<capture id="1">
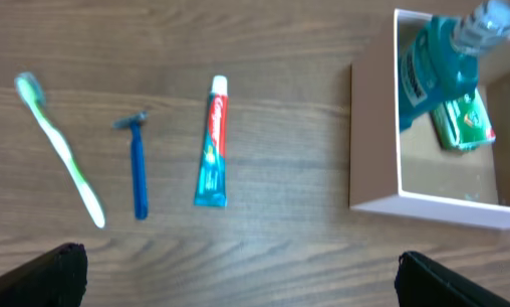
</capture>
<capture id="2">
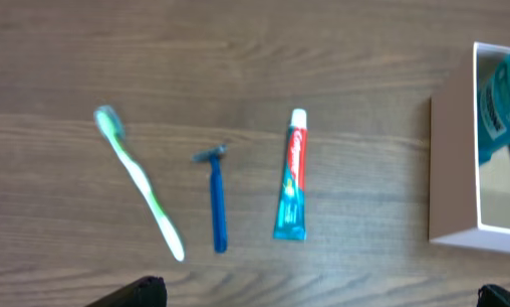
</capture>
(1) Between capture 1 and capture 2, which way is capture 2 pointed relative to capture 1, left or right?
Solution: left
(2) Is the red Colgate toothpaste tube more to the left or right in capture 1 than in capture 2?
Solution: left
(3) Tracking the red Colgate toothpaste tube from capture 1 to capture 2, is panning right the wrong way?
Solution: no
